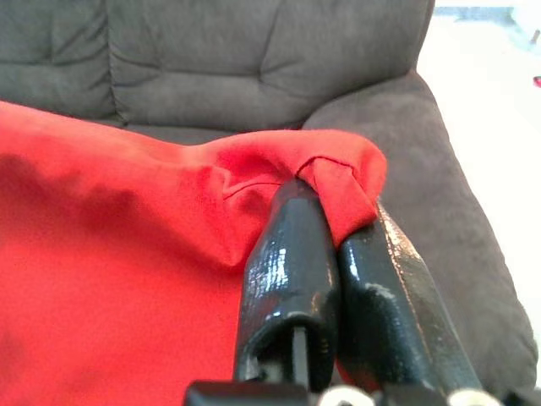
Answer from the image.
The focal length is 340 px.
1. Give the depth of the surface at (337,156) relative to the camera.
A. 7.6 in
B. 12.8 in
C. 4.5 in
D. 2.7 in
D. 2.7 in
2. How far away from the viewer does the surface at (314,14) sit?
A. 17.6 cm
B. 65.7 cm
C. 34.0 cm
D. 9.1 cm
B. 65.7 cm
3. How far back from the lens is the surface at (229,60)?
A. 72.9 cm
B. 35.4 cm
A. 72.9 cm
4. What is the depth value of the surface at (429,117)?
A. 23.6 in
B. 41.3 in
A. 23.6 in
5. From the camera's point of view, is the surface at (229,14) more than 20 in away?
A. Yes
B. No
A. Yes
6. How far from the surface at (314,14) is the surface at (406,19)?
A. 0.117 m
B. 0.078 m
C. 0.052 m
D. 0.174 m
D. 0.174 m
